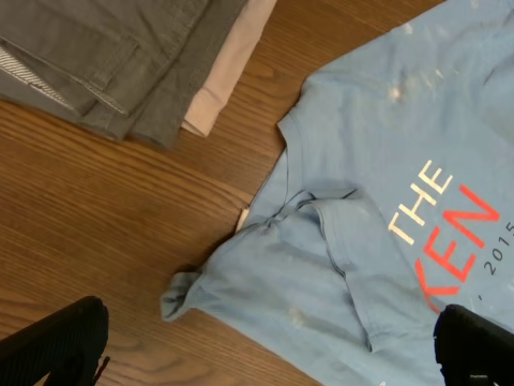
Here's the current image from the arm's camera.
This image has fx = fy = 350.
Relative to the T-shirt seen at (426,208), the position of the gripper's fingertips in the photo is lower.
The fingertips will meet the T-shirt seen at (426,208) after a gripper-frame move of 15.8 cm to the right, 9.9 cm down and 24.6 cm forward.
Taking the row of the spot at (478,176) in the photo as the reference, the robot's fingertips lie below it.
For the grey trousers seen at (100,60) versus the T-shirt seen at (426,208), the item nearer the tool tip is the grey trousers.
